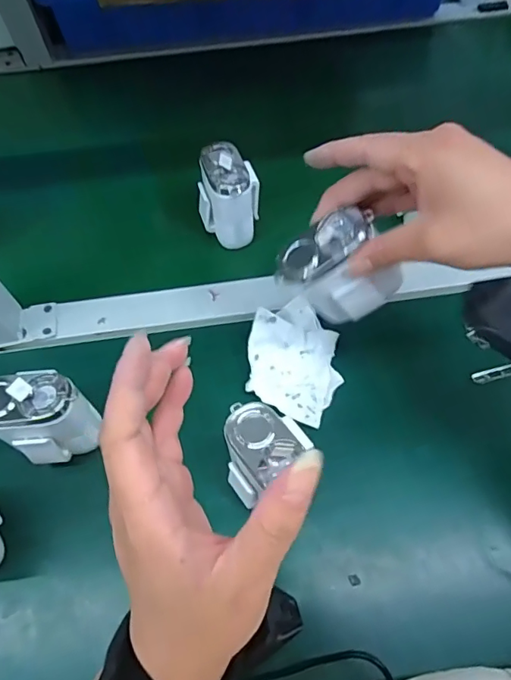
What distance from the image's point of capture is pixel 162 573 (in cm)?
18.7

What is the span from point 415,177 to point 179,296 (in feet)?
0.861

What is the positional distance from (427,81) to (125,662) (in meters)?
0.837

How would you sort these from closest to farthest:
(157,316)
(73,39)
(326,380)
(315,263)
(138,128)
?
(315,263)
(326,380)
(157,316)
(73,39)
(138,128)

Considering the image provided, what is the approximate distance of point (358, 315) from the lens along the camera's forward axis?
1.145 feet

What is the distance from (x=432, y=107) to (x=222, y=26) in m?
0.347

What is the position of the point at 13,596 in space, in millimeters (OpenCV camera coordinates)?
(-175, 185, 350)

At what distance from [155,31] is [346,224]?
53.3 cm

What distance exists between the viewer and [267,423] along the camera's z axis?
0.319 meters

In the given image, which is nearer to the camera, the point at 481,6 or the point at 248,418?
the point at 248,418

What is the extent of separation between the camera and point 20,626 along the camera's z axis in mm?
341

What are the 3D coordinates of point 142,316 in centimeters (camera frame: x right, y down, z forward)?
(-10.6, -2.2, 45.9)

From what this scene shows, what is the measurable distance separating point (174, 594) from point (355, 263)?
0.696 ft

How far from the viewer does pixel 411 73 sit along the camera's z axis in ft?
2.475

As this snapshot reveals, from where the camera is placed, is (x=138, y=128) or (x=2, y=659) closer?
(x=2, y=659)

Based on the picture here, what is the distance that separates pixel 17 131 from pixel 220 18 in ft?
1.029

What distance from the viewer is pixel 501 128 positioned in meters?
0.758

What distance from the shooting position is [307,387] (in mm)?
407

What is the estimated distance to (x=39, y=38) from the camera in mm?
639

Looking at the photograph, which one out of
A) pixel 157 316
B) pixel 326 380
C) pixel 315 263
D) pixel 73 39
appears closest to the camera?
pixel 315 263

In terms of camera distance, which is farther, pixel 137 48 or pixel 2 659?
pixel 137 48

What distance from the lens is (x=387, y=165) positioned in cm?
27.3

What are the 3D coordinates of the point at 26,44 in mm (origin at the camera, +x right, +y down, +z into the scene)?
(-302, -390, 640)
